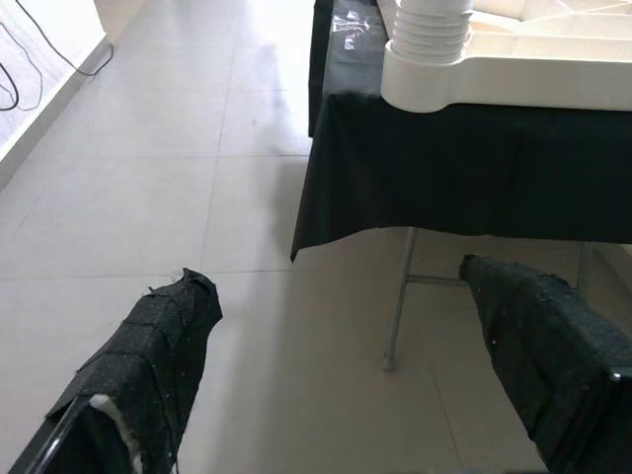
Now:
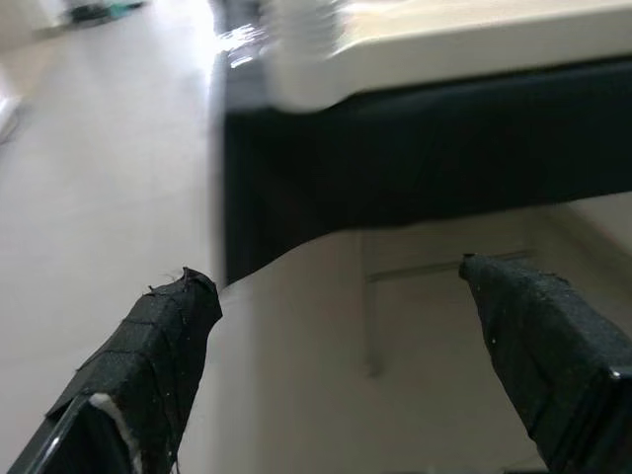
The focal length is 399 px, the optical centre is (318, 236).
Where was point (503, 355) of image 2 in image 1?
on the gripper
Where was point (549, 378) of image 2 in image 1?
on the gripper
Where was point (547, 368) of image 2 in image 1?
on the gripper
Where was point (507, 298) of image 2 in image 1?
on the gripper
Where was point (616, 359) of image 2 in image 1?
on the gripper
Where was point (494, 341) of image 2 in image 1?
on the gripper
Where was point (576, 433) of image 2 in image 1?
on the gripper
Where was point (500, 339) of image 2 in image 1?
on the gripper
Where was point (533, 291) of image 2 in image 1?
on the gripper
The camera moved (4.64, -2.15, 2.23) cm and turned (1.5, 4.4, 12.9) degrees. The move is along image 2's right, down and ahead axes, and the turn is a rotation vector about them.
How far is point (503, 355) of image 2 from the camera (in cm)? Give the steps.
Same point in image 1: it moves with the camera, so can't triangulate
Depth by eye ≈ 8.6 cm
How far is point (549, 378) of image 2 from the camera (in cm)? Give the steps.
Same point in image 1: it moves with the camera, so can't triangulate
Depth by eye ≈ 7.2 cm
